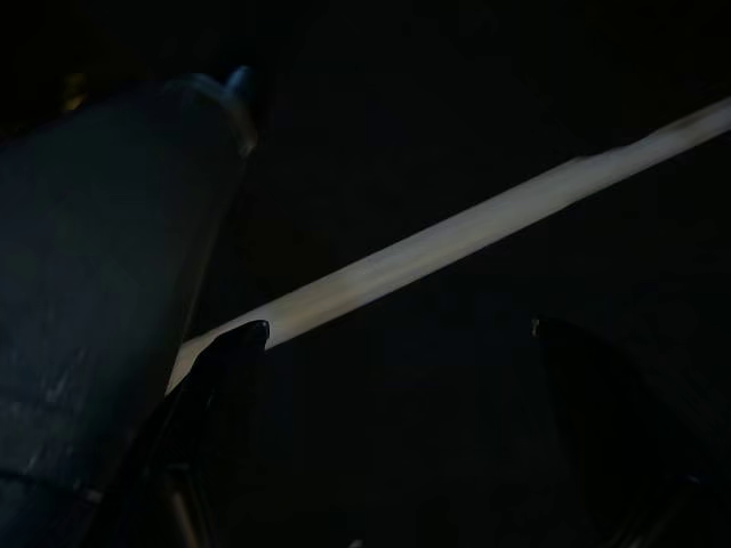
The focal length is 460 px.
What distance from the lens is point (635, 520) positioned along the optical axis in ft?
0.228

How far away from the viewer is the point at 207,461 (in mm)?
69

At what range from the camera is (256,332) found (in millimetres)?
105

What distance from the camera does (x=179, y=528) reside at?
67mm

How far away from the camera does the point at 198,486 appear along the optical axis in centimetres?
6.6

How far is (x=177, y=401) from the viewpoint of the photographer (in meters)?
0.077

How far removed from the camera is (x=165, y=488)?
0.065 meters
